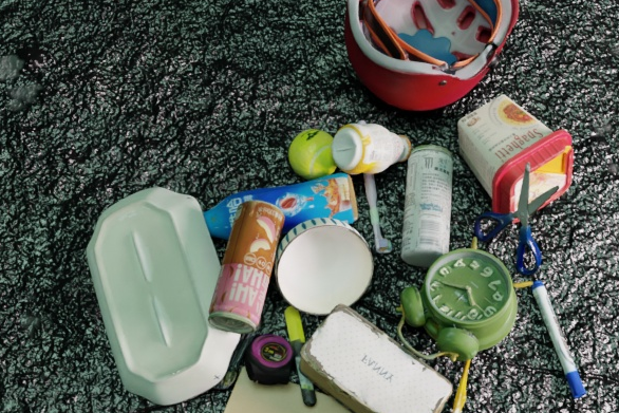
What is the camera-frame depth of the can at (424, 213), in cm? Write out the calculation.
Edge pixels: (430, 144), (424, 267)
Real span parallel to the image plane ≈ 15.3 cm
Span in the image = √((430 − 424)² + (267 − 144)²) = 123 px
Focal length ≈ 970 px
Distance from the camera = focal length × real span ÷ span in the image = 970 × 15.3 ÷ 123 = 120.7 cm
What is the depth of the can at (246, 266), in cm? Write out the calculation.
Edge pixels: (261, 201), (231, 332)
Real span parallel to the image plane ≈ 15.5 cm
Span in the image = √((261 − 231)² + (332 − 201)²) = 134 px
Distance from the camera = focal length × real span ÷ span in the image = 970 × 15.5 ÷ 134 = 112.2 cm
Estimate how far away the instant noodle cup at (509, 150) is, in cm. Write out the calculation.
Edge pixels: (505, 95), (505, 212)
Real span parallel to the image plane ≈ 14.7 cm
Span in the image = 212 − 95 = 117 px
Distance from the camera = focal length × real span ÷ span in the image = 970 × 14.7 ÷ 117 = 121.9 cm
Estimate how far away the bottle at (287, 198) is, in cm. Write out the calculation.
Edge pixels: (205, 220), (355, 196)
Real span parallel to the image plane ≈ 18.8 cm
Span in the image = √((355 − 205)² + (220 − 196)²) = 152 px
Distance from the camera = focal length × real span ÷ span in the image = 970 × 18.8 ÷ 152 = 120.0 cm
